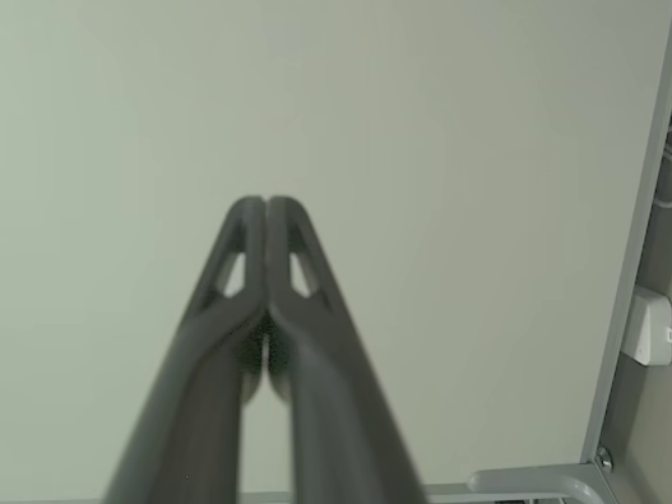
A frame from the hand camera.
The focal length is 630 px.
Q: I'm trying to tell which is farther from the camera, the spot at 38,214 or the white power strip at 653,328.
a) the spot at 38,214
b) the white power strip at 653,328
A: b)
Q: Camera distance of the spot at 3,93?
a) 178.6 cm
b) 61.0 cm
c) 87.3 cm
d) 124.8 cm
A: b)
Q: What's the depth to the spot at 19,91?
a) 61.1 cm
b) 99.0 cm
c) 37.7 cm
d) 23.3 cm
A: a)
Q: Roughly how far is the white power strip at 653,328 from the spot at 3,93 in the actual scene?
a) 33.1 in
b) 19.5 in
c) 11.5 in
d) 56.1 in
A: a)
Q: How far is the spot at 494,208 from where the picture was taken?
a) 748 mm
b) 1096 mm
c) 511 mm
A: a)
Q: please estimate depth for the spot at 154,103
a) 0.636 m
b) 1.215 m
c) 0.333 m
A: a)
